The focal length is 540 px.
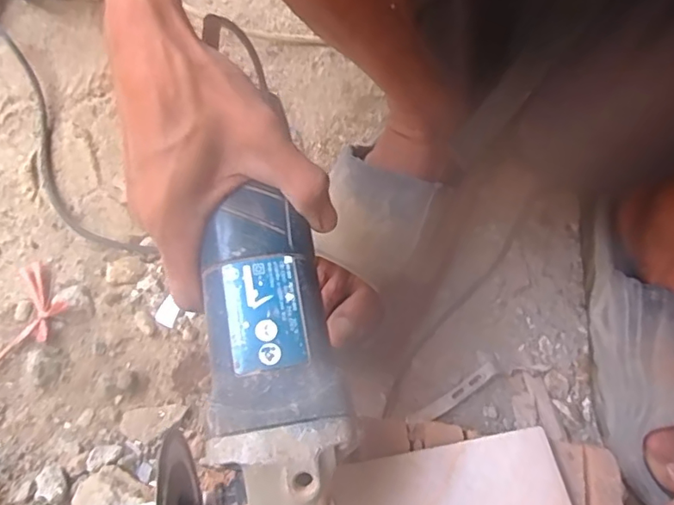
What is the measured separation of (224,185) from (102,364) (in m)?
0.247

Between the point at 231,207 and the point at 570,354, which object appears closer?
the point at 231,207

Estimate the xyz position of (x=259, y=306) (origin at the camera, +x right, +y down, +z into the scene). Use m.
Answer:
(-0.038, 0.027, 0.260)

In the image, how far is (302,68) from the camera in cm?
57.8

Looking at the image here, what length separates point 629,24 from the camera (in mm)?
266

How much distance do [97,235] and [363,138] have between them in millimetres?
266

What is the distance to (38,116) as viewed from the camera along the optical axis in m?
0.535

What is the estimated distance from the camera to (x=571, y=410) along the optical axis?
1.361 feet

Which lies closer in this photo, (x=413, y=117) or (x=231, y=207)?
(x=231, y=207)

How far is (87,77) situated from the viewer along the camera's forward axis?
0.560 meters

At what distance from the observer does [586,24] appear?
28.7 cm

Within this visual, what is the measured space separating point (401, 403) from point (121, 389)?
22.4 centimetres

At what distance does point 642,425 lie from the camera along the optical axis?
372 mm

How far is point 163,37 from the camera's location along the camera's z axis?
26.5 centimetres

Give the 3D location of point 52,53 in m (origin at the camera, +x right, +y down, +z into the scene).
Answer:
(-0.294, -0.203, 0.574)

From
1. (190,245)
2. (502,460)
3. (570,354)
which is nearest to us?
(190,245)

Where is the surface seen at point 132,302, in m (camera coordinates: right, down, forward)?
(-0.177, 0.044, 0.463)

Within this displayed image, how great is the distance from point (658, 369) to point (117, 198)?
47.1 cm

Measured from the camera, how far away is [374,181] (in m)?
0.419

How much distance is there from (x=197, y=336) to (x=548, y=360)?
0.294m

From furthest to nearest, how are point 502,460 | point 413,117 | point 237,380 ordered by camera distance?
point 413,117, point 502,460, point 237,380

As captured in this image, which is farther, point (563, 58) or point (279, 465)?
point (563, 58)

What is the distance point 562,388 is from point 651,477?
87 mm
